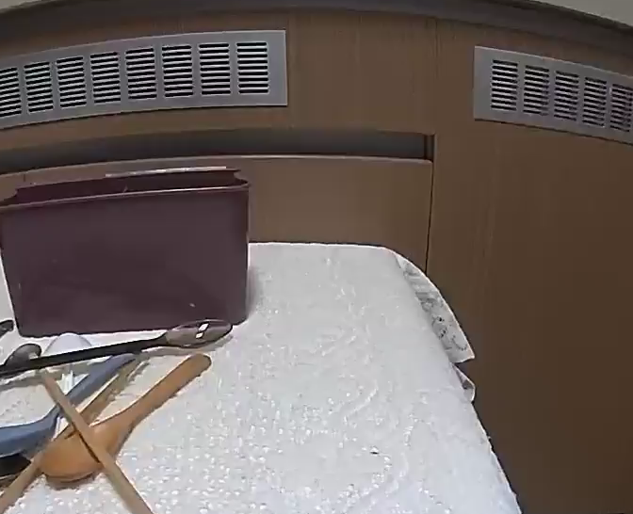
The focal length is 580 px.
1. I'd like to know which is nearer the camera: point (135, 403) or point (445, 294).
Point (135, 403).
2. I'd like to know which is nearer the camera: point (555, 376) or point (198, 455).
Point (198, 455).
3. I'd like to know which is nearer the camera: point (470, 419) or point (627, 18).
Point (470, 419).
